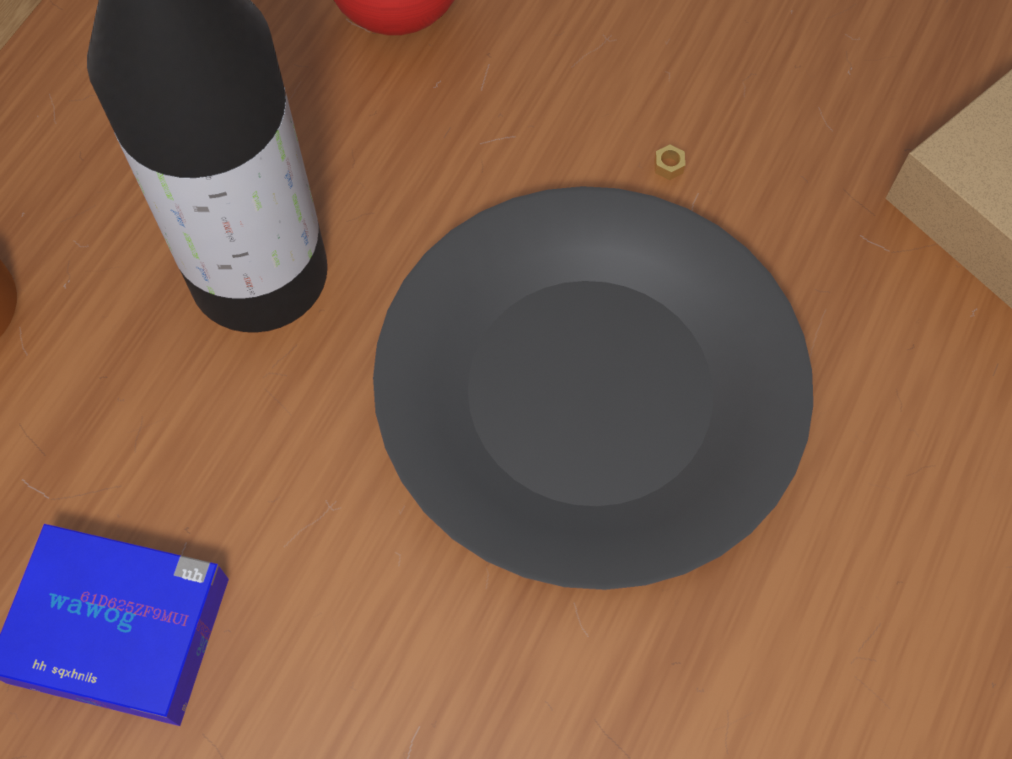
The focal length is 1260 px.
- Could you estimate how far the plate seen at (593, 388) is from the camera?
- 658 mm
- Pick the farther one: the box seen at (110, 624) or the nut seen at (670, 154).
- the nut
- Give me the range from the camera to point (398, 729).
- 591 mm
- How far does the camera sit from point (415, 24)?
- 723 mm
